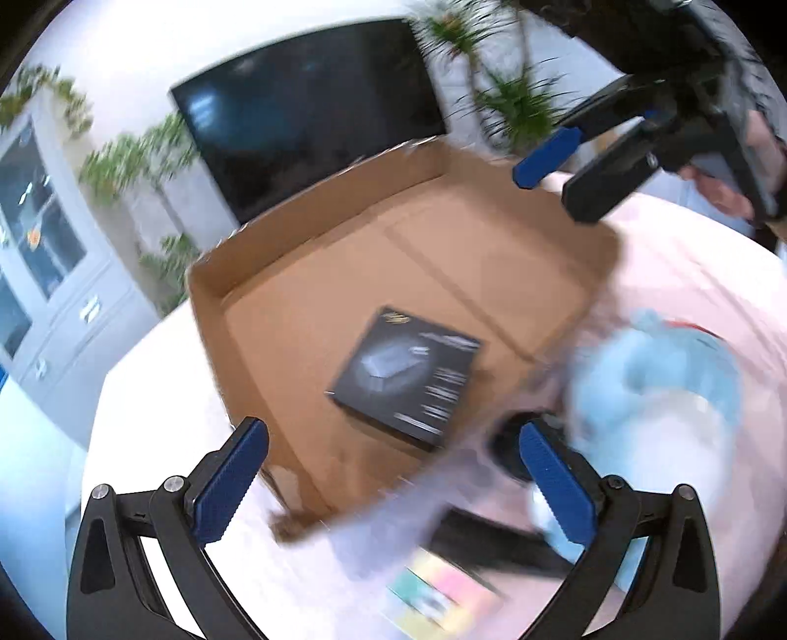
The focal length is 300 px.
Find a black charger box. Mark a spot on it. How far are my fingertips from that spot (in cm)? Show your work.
Where the fingertips would meet: at (390, 406), depth: about 13.1 cm
Black charger box: at (406, 374), depth: about 23.7 cm
Forward = object depth - fingertip depth = 23.7 - 13.1 = 10.6 cm
Right of the fingertips: about 1.2 cm
Down from the fingertips: about 0.2 cm
Total distance = sqrt(forward^2 + right^2 + down^2) = sqrt(10.6^2 + 1.2^2 + 0.2^2) = 10.7 cm
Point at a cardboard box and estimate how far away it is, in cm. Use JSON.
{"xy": [430, 230], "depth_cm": 38.8}
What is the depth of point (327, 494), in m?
0.230
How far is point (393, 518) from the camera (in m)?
0.219
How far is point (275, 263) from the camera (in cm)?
38.8
